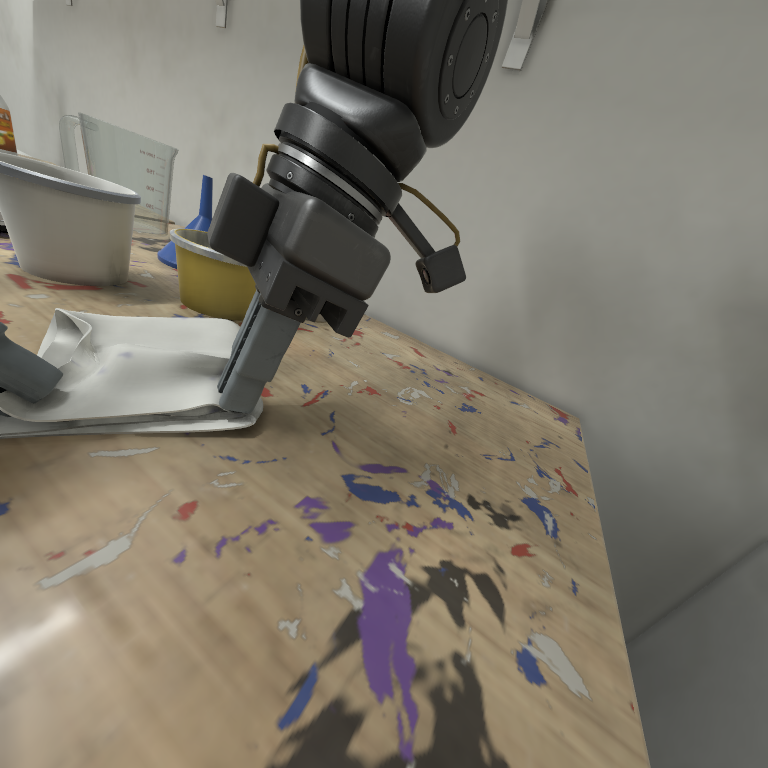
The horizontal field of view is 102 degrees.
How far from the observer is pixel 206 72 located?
579 millimetres

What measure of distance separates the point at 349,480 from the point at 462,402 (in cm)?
19.7

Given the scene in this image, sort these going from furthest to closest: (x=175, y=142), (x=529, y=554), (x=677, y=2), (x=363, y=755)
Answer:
1. (x=175, y=142)
2. (x=677, y=2)
3. (x=529, y=554)
4. (x=363, y=755)

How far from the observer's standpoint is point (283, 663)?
0.349 feet

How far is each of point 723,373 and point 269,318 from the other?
48.8cm

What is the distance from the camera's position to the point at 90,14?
685 millimetres

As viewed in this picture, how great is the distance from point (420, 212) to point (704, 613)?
66.4 centimetres

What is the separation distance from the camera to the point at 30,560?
109 millimetres

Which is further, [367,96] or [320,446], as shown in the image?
[320,446]

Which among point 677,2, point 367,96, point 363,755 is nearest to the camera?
point 363,755

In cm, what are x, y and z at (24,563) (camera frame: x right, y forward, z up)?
(-12.6, 10.7, -6.3)

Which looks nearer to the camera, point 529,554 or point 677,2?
point 529,554

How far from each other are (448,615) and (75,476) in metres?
0.180

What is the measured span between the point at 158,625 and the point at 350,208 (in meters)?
0.183

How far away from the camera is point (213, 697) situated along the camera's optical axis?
0.094 meters

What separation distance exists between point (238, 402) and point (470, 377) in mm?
320

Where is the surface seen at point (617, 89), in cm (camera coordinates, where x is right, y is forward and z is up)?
(25.4, 33.3, 32.0)

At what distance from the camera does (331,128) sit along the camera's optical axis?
5.15 inches

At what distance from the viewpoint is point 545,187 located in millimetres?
384

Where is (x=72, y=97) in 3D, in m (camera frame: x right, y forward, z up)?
(-0.807, 0.793, 0.742)

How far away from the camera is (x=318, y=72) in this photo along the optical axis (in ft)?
0.476

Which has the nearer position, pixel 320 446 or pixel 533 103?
pixel 320 446

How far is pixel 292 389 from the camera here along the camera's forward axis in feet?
0.849
